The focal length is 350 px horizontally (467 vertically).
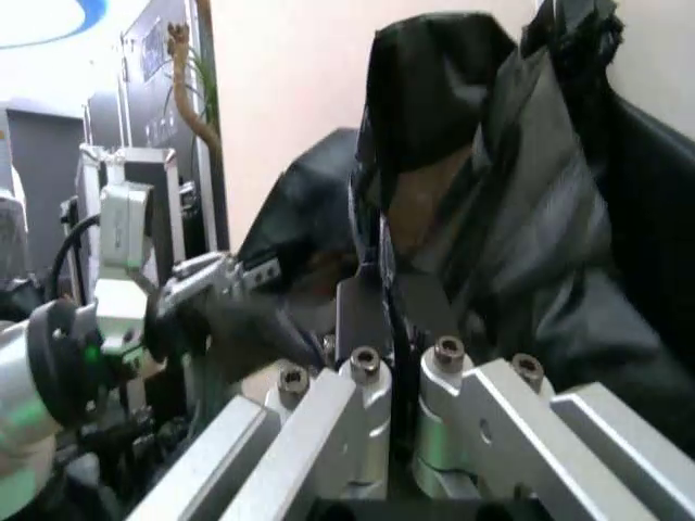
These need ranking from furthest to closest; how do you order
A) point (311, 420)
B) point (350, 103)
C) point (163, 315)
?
1. point (350, 103)
2. point (163, 315)
3. point (311, 420)

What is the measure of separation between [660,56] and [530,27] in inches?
3.78

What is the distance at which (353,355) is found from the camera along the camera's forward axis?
0.089 meters

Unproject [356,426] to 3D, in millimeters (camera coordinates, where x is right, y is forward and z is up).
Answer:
(3, 78, -27)

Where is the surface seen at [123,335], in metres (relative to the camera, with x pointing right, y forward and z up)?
(-0.146, 0.230, -0.035)

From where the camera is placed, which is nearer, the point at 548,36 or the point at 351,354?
the point at 351,354

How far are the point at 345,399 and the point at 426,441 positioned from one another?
0.096 ft

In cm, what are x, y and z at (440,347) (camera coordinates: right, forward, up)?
(2.4, 8.7, -1.6)

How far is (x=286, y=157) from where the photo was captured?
0.578 m

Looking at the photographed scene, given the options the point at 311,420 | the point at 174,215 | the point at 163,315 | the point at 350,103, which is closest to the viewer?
the point at 311,420

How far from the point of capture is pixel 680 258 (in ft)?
0.798

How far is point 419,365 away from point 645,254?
0.271 metres

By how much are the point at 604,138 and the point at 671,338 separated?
123 millimetres

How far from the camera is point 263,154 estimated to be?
0.617m

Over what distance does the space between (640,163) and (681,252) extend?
55mm

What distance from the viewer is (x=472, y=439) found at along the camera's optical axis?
0.079 metres

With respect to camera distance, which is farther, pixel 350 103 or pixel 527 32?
pixel 350 103

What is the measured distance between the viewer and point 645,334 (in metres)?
0.250

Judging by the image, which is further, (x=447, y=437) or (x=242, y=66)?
(x=242, y=66)

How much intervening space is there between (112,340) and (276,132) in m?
0.413

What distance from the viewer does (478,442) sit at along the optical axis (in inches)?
3.05

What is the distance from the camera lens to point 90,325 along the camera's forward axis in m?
0.232

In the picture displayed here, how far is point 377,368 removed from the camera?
0.284 ft
